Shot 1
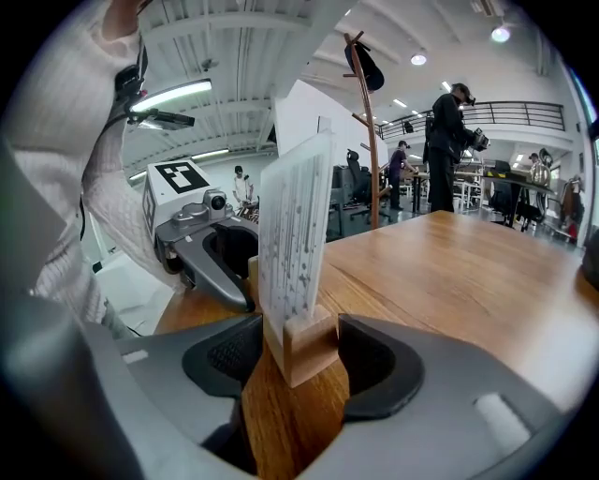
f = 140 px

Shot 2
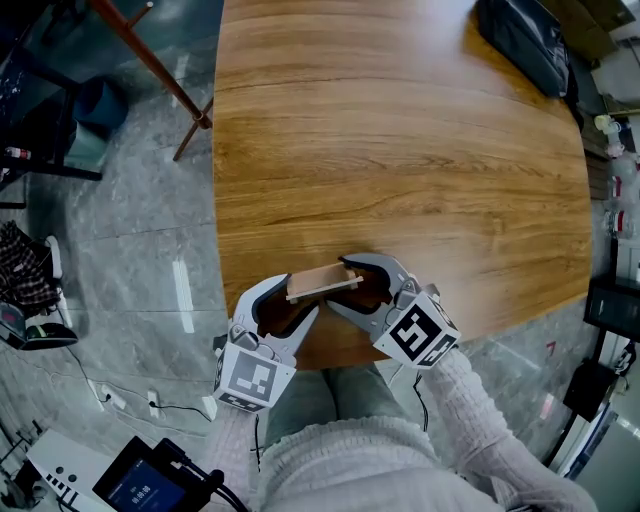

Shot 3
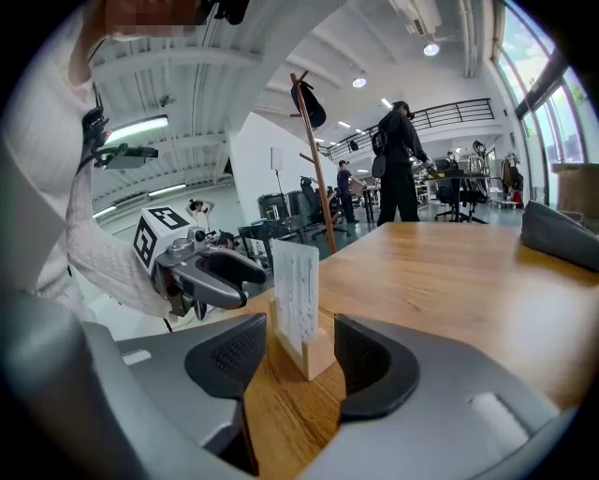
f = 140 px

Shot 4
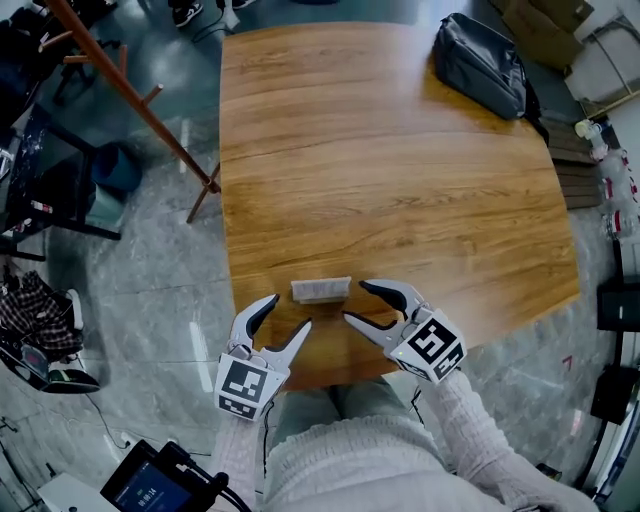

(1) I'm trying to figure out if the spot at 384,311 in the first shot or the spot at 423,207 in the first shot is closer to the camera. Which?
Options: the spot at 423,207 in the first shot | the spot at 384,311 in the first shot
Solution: the spot at 384,311 in the first shot
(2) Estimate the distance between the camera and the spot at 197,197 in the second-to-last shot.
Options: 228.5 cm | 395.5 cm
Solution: 395.5 cm
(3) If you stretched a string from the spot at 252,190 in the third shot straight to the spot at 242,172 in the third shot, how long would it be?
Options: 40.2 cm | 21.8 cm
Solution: 40.2 cm
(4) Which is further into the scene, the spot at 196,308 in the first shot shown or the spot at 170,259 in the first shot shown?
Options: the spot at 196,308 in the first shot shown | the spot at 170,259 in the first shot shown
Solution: the spot at 196,308 in the first shot shown
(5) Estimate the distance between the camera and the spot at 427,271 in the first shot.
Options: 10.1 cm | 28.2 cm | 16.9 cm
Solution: 16.9 cm
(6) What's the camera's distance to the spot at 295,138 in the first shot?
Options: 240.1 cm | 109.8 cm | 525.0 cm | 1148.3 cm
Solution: 240.1 cm
